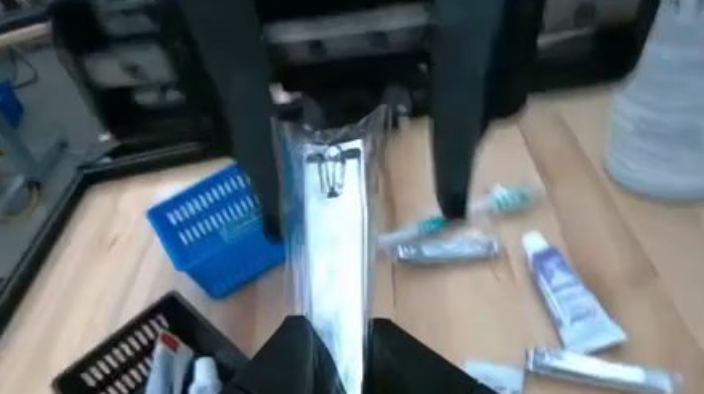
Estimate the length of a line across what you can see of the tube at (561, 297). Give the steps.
Physical size ≈ 8.6 cm
Opposite edges: (526, 253), (602, 349)
Apparent size = √((602 - 526)² + (349 - 253)²) = 122 px
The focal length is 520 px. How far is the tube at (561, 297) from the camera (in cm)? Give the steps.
Distance = focal length · physical size / apparent size = 520 · 8.6 / 122 = 36.7 cm
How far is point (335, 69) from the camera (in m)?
0.165
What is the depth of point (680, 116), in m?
0.355
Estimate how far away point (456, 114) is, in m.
0.115
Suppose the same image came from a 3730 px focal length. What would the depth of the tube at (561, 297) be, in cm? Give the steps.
Distance = focal length · physical size / apparent size = 3730 · 8.6 / 122 = 262.9 cm
